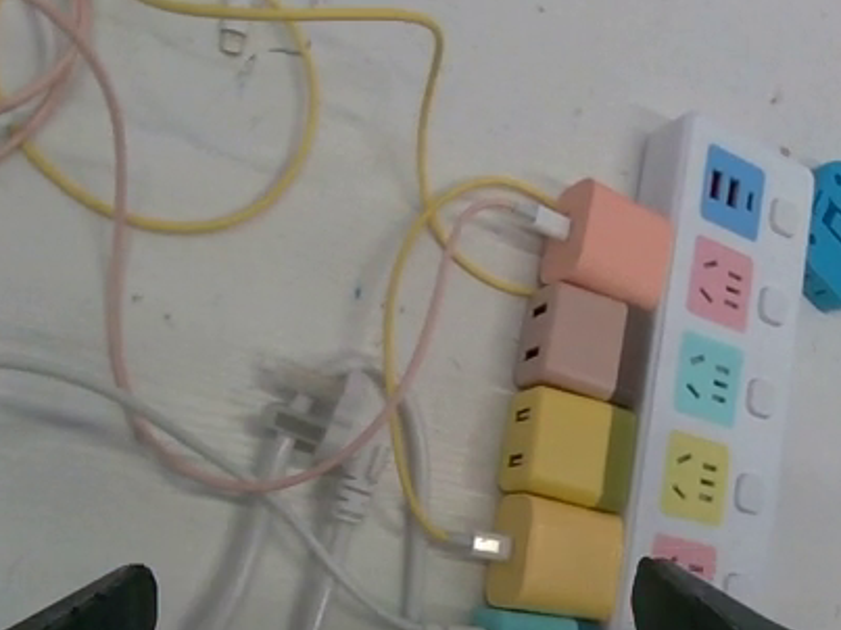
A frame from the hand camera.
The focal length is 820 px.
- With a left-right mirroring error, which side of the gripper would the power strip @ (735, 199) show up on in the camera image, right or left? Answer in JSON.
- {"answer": "left"}
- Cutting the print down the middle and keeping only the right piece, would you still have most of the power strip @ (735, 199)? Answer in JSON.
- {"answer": "yes"}
